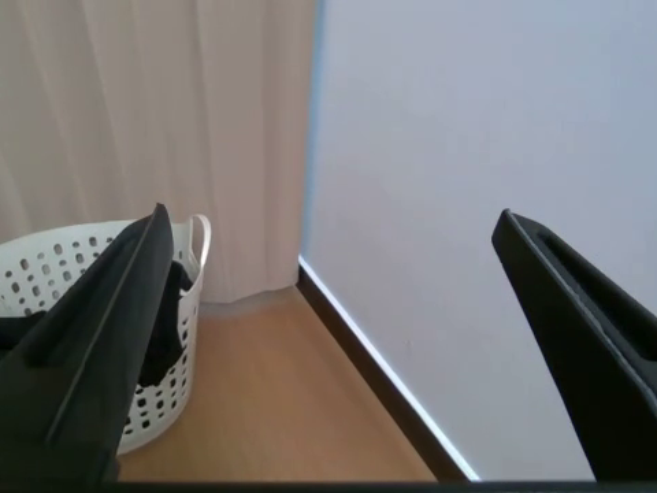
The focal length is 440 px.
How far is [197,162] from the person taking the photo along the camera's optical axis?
0.909 m

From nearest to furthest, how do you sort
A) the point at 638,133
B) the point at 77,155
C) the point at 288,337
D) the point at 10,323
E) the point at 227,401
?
the point at 638,133 → the point at 10,323 → the point at 77,155 → the point at 227,401 → the point at 288,337

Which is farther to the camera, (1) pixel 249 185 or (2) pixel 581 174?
(1) pixel 249 185

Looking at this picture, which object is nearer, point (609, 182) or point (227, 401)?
point (609, 182)

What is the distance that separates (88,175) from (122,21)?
294mm

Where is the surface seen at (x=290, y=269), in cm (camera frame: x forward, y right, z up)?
(120.7, -10.1, -6.1)

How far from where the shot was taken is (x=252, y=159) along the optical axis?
3.177 feet

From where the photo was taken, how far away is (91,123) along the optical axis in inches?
30.68

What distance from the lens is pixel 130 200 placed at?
0.896 meters

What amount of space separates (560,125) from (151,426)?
81.6 centimetres

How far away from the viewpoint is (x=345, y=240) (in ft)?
3.257

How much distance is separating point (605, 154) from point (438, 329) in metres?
0.393

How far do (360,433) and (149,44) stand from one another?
84.5cm

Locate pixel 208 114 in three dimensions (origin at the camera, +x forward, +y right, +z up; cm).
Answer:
(86.2, -23.4, 26.0)

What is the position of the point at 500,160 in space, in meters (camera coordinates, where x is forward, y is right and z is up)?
(0.589, 0.222, 0.111)

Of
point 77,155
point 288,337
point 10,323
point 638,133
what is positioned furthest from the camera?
point 288,337

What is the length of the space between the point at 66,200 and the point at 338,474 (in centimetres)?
75.1

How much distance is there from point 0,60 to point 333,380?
877mm

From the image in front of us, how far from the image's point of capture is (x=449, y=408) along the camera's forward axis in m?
0.791

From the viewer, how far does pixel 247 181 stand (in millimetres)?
992

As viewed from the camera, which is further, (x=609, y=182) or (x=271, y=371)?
(x=271, y=371)

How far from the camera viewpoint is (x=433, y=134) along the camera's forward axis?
68.4 cm

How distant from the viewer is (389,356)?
0.936 m
